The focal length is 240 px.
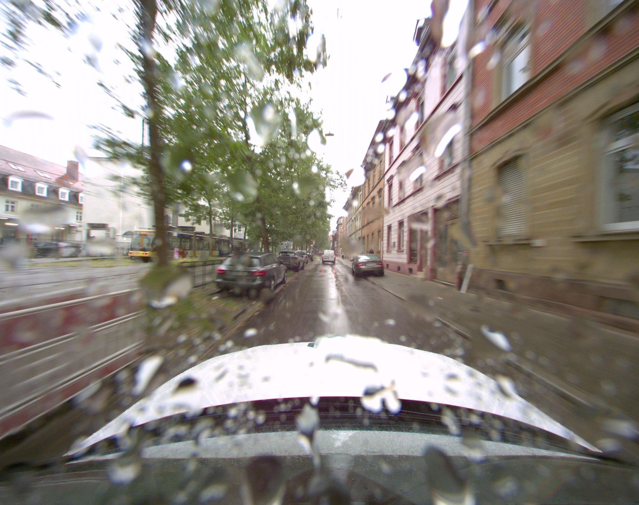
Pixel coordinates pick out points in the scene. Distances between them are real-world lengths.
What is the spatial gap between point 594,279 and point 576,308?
629 millimetres

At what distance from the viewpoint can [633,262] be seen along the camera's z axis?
3899mm

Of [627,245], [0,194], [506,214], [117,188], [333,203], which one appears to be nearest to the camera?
[627,245]

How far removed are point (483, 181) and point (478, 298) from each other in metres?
3.67

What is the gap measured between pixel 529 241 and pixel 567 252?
87 centimetres

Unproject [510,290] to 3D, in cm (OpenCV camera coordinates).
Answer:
(509, 106, 654)

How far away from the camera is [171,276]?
16.5 feet

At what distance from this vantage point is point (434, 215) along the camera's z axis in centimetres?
1116

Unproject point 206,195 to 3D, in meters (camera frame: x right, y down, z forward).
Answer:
(-3.20, -1.49, 6.54)

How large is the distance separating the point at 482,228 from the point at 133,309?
349 inches

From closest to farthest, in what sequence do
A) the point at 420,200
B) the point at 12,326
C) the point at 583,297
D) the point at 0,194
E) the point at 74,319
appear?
the point at 12,326 < the point at 74,319 < the point at 583,297 < the point at 420,200 < the point at 0,194

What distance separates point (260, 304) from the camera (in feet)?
22.8

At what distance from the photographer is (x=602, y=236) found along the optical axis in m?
4.24

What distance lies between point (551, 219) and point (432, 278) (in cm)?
608

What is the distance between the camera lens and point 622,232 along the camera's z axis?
3.91m

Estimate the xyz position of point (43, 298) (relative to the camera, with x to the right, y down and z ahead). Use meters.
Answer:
(-2.44, 0.41, 2.08)

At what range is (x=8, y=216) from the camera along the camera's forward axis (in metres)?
38.9

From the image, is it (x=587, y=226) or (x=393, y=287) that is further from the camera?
(x=393, y=287)

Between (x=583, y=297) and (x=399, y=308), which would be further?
(x=399, y=308)

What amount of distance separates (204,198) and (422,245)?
10.1 meters

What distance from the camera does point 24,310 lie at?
200cm

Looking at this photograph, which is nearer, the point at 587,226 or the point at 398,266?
the point at 587,226

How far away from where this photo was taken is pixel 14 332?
6.04ft
